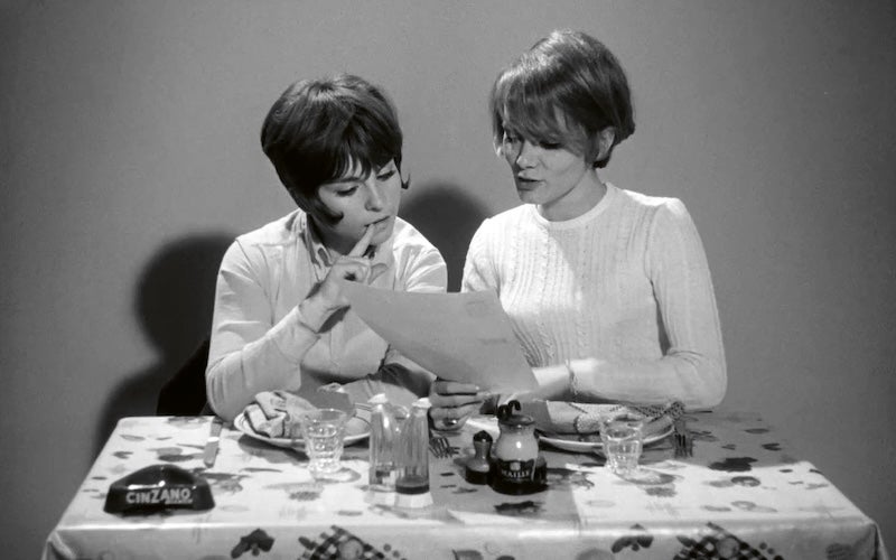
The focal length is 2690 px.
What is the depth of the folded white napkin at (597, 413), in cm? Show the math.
Opposite edges: (521, 409), (685, 409)
Actual size ≈ 18.3 cm
Apparent size = 685 - 521 = 164 px
Distance = focal length · actual size / apparent size = 2690 · 18.3 / 164 = 300.2 cm
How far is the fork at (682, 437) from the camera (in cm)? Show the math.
Opposite edges: (680, 417), (683, 457)
Actual size ≈ 4.4 cm
Apparent size = √((683 - 680)² + (457 - 417)²) = 40 px
Distance = focal length · actual size / apparent size = 2690 · 4.4 / 40 = 295.9 cm
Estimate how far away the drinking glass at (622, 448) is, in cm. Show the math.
Opposite edges: (622, 412), (622, 475)
Actual size ≈ 6.9 cm
Apparent size = 475 - 412 = 63 px
Distance = focal length · actual size / apparent size = 2690 · 6.9 / 63 = 294.6 cm
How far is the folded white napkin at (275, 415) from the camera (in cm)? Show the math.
Opposite edges: (244, 409), (315, 409)
Actual size ≈ 8.0 cm
Apparent size = 315 - 244 = 71 px
Distance = focal length · actual size / apparent size = 2690 · 8.0 / 71 = 303.1 cm
